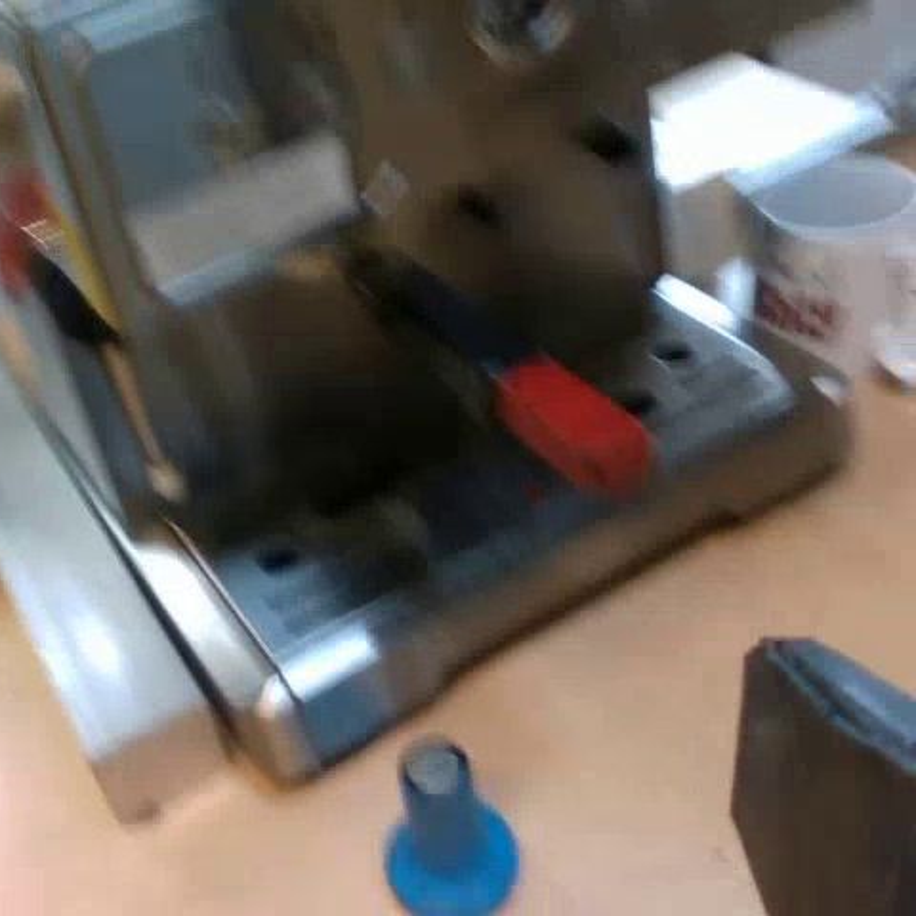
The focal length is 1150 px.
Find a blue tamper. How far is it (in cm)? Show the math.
Position in the image: (453, 840)
Edges: (392, 827), (508, 827)
Apparent span = 508 - 392 = 116 px
Real span ≈ 4.5 cm
Depth = focal length · real span / apparent span = 1150 · 4.5 / 116 = 44.6 cm
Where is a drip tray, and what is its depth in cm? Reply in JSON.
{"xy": [535, 527], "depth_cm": 49.7}
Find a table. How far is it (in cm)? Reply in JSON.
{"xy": [686, 649], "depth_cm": 50.4}
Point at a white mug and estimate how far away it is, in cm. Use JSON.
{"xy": [819, 250], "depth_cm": 55.8}
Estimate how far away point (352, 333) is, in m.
0.538
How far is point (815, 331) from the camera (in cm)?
59.0
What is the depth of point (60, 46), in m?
0.300
